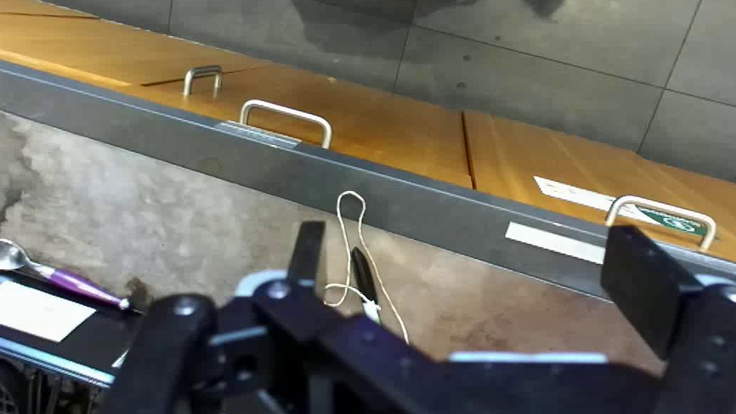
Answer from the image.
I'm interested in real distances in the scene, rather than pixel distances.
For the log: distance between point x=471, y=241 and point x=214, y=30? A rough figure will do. 101 cm
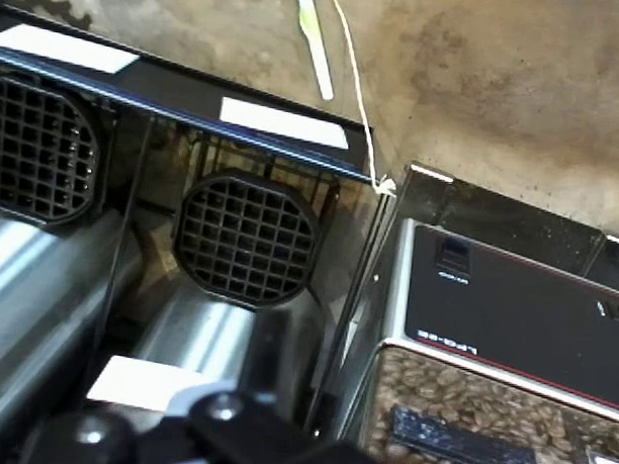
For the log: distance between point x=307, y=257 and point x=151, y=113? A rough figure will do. 15 cm
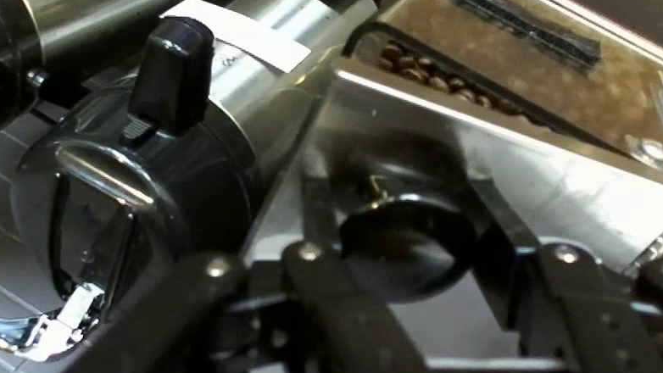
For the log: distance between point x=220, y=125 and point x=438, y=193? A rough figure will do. 23 cm
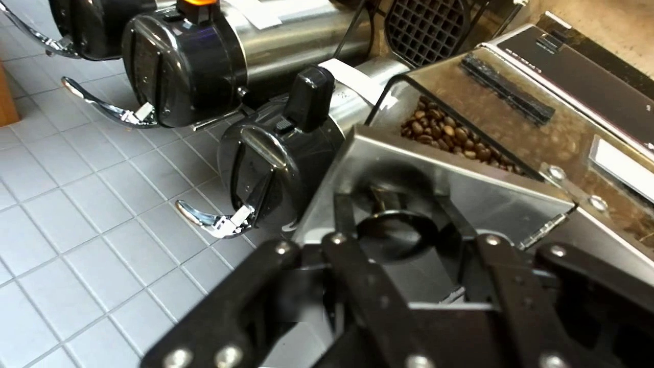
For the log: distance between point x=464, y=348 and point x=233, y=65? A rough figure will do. 43 cm
